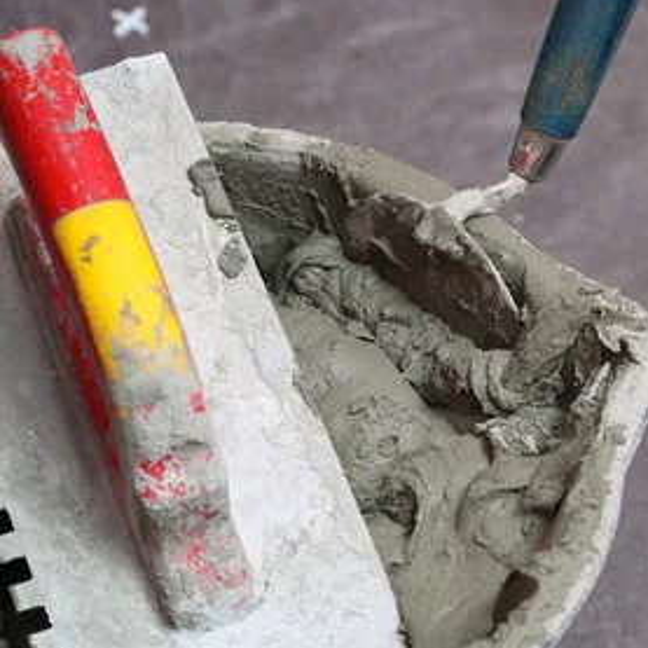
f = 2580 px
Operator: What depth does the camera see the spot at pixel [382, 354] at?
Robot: 1.027m
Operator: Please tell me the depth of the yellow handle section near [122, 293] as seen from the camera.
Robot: 0.838m
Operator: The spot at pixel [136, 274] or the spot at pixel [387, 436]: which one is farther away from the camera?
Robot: The spot at pixel [387, 436]
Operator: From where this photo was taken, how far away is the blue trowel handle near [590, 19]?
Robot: 0.940m
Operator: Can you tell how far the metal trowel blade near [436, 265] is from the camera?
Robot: 1.008m
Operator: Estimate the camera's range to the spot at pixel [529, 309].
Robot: 0.985m
